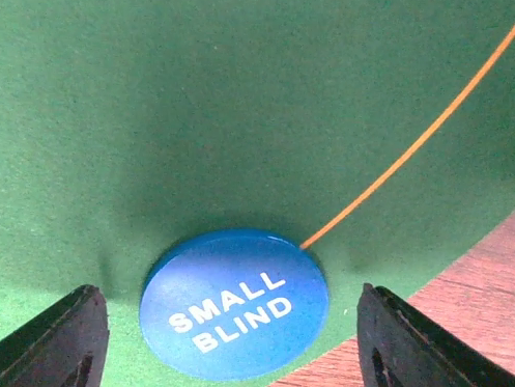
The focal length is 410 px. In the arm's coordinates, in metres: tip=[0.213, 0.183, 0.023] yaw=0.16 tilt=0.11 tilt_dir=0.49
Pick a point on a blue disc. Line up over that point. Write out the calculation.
Blue disc: at (234, 302)
Where the gripper would land: (231, 294)
Gap right in the image ≈ 0.001 m
Gap up in the image ≈ -0.003 m
Image right, in the arm's axes = (cos(yaw), sin(yaw)) = (cos(0.16), sin(0.16)) = (0.987, 0.159)
Image up, in the arm's axes = (-sin(yaw), cos(yaw)) = (-0.159, 0.987)
Move = gap right * image right + gap up * image up = 0.001 * (0.987, 0.159) + (-0.003) * (-0.159, 0.987) = (0.001, -0.003) m
Target = tip + move = (0.213, 0.183) + (0.001, -0.003) = (0.214, 0.180) m
Distance to move = sqrt(0.001^2 + (-0.003)^2) = 0.003 m
Lined up before moving (within 0.02 m)? 0.003 < 0.02, so yes
